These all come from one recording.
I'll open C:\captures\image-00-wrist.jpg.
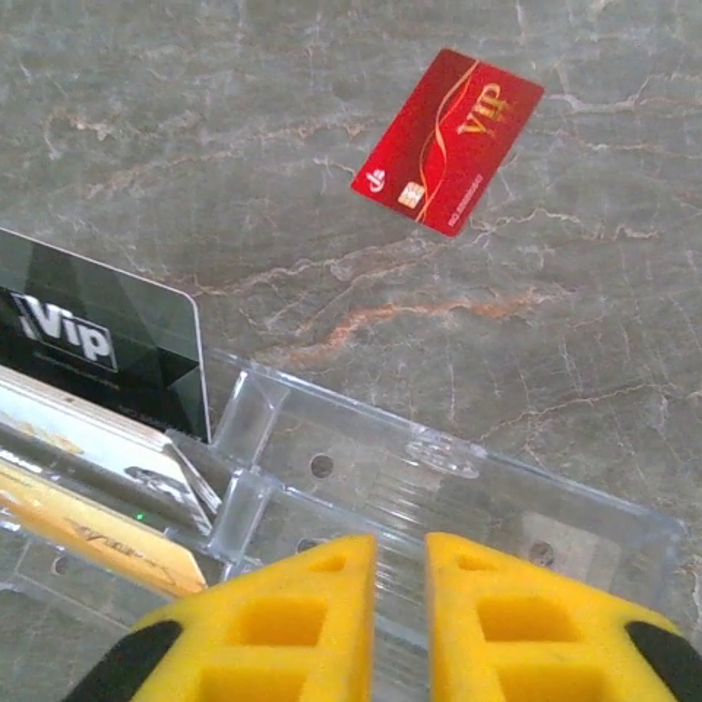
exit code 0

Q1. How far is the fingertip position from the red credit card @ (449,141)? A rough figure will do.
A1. 8 inches.

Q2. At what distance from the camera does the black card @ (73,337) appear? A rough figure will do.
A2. 6 inches.

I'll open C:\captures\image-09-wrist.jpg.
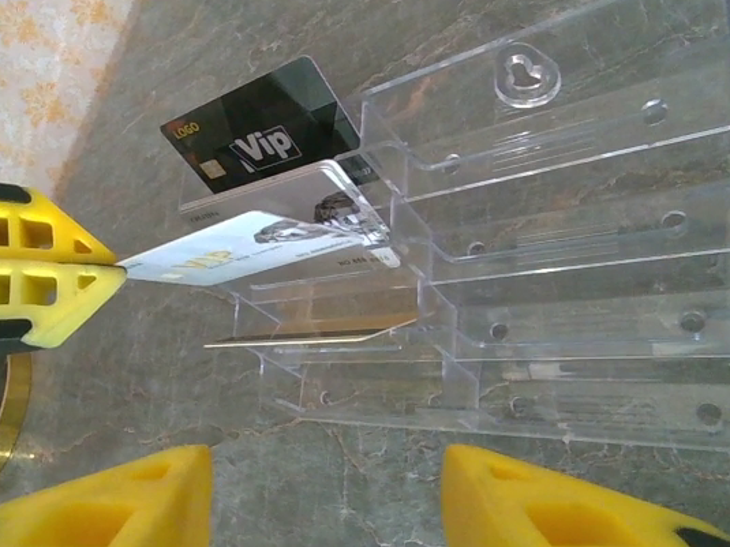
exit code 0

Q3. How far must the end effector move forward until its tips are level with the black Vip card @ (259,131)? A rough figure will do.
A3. 6 inches.

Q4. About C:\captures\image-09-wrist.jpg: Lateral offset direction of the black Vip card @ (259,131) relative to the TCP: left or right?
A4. Left.

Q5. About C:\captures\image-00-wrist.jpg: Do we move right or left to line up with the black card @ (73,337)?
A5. Left.

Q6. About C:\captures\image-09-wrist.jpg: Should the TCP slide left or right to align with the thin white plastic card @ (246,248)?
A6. Left.

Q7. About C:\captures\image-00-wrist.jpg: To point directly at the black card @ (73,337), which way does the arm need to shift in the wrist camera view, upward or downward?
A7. Up.

